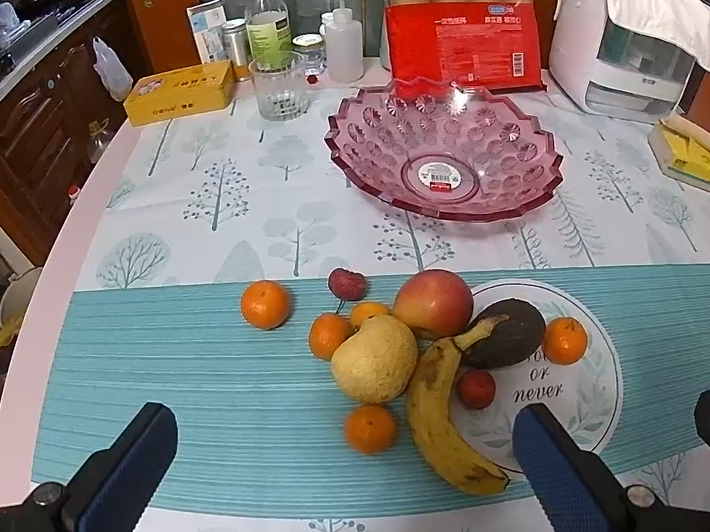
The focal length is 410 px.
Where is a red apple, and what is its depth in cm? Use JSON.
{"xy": [434, 301], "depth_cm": 32.9}
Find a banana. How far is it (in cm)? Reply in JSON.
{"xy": [438, 440], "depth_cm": 29.4}
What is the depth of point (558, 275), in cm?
40.7
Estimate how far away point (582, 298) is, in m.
0.39
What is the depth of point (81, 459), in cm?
31.5
